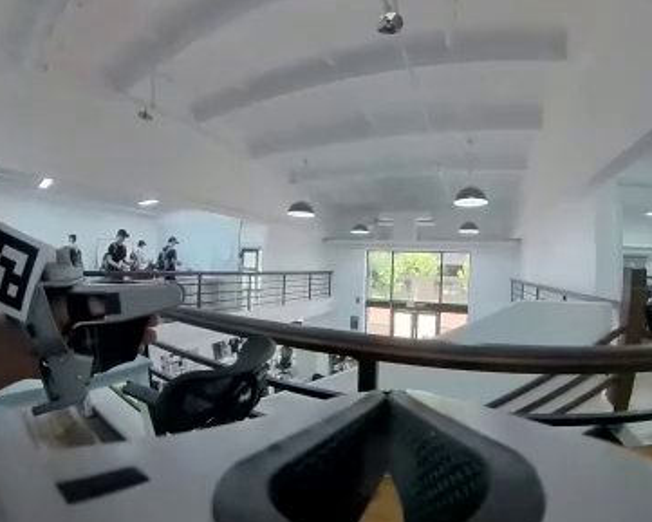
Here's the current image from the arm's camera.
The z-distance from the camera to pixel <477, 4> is 1.548 metres.
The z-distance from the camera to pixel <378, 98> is 3.295 metres.
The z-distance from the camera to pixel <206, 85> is 3.110 metres.
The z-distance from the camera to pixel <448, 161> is 4.530 metres.
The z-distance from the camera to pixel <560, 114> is 2.118 metres.
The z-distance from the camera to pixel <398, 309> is 6.865 metres.
